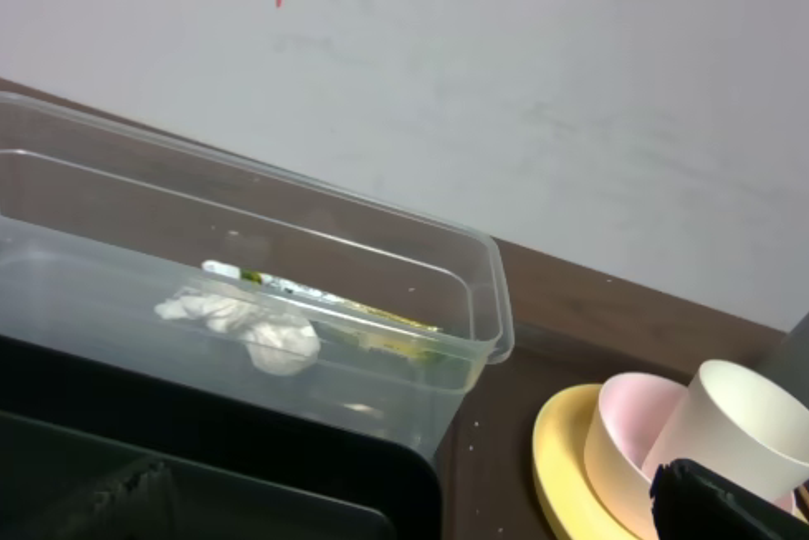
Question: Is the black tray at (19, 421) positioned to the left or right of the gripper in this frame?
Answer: left

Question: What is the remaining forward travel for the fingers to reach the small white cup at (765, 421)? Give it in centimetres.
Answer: Roughly 17.9 centimetres ahead of the tips.

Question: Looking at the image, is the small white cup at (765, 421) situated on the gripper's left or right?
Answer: Right, judging by the image.

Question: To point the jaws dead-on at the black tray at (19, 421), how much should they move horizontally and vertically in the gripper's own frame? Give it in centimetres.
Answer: To center the black tray at (19, 421) on the tool axis, the gripper moves 19.1 centimetres left and 9.5 centimetres down.

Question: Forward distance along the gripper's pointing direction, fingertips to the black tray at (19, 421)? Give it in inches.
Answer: I'd say 5.3 inches.

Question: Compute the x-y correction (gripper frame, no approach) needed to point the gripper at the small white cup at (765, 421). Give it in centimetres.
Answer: The gripper should go 20.7 centimetres right and 13.0 centimetres down.

